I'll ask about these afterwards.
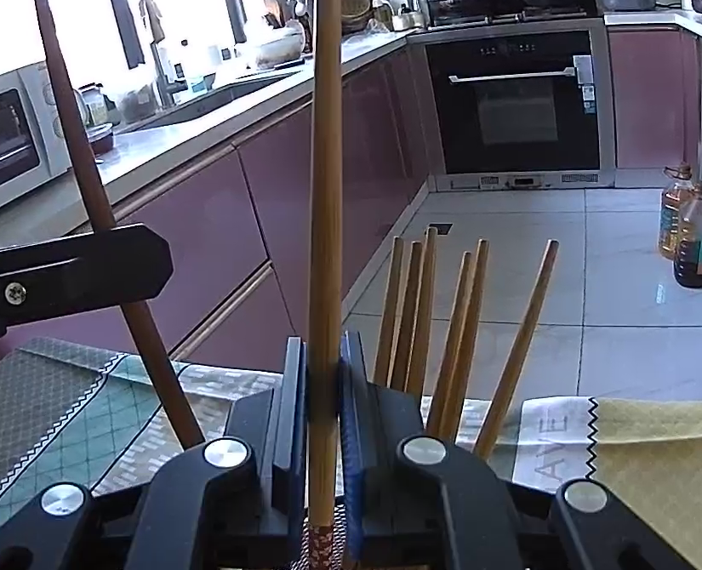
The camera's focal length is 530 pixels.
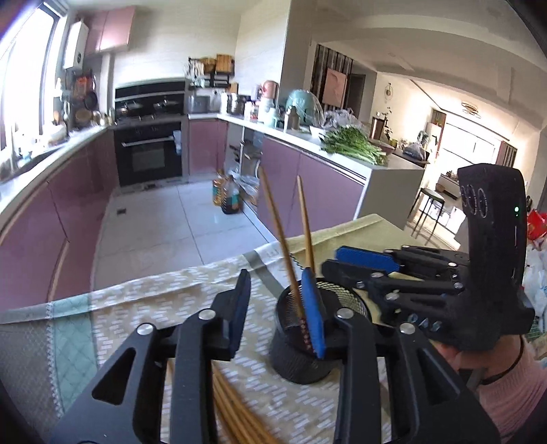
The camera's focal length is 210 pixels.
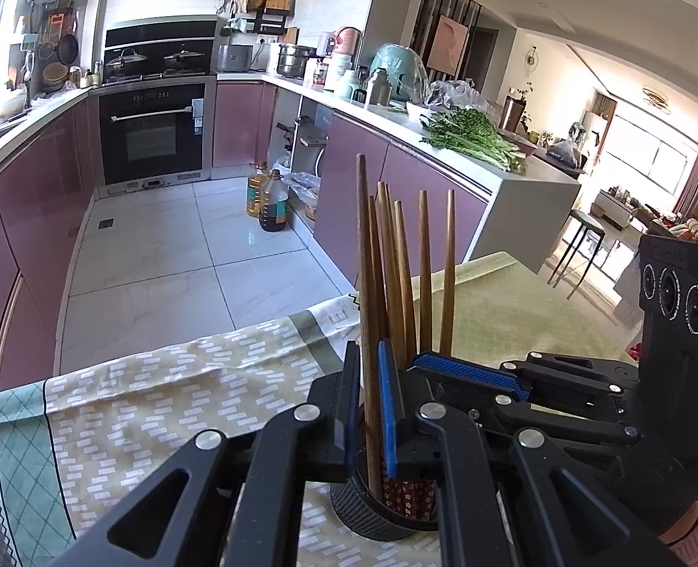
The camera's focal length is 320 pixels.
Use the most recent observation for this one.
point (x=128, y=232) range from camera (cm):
148.2
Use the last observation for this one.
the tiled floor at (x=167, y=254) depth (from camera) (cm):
142.9
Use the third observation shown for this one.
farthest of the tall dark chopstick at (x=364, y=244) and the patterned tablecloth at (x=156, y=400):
patterned tablecloth
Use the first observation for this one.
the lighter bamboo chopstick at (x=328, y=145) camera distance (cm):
10.1
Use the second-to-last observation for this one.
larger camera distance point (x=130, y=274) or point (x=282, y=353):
point (x=130, y=274)
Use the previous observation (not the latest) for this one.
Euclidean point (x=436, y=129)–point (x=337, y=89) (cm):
418.7
